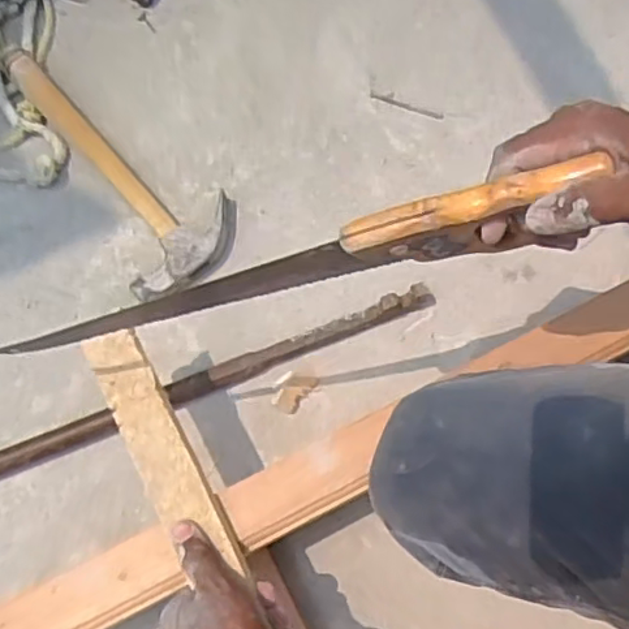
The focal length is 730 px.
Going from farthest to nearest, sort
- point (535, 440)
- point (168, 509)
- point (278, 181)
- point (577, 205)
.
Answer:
point (278, 181), point (168, 509), point (535, 440), point (577, 205)

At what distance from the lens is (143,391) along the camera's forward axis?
56.2cm

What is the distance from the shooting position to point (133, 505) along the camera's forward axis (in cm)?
67.4

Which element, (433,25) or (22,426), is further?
(433,25)

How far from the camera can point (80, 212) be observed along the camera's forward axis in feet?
2.469

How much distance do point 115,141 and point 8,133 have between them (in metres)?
0.109

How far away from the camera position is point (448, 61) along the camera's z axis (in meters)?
0.766

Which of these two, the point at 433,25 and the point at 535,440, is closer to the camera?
the point at 535,440

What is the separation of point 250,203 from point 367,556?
35.9cm

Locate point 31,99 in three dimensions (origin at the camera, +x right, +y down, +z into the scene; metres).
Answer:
(-0.275, -0.209, 0.765)

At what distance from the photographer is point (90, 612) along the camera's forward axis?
534mm

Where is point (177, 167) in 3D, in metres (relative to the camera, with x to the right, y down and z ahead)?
(-0.134, -0.145, 0.755)

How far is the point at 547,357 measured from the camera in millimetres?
565

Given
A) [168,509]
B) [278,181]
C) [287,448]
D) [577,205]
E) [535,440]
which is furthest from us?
[278,181]

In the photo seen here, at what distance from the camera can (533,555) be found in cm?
40.9

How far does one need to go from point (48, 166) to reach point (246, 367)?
27.8 centimetres

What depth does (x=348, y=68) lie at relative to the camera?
773mm

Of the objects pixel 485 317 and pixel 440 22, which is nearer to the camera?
pixel 485 317

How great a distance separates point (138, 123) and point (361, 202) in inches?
9.32

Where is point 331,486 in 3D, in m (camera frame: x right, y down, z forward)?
(0.014, 0.131, 0.546)

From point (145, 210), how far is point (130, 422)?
0.255 metres

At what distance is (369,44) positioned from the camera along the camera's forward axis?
0.776 meters

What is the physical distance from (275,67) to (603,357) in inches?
17.97
